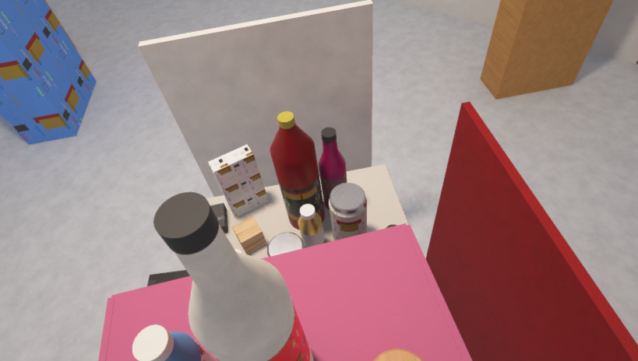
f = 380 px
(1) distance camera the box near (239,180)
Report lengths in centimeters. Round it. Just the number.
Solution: 87
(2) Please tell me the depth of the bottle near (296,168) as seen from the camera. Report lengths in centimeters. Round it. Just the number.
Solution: 73
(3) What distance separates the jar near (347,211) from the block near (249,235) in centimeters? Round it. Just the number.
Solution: 24
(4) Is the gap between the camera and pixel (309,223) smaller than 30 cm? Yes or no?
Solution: No
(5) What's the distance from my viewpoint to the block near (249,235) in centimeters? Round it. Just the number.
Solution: 84
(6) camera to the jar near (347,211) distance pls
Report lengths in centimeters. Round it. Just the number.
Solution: 74
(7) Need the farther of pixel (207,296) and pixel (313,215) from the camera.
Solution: pixel (313,215)
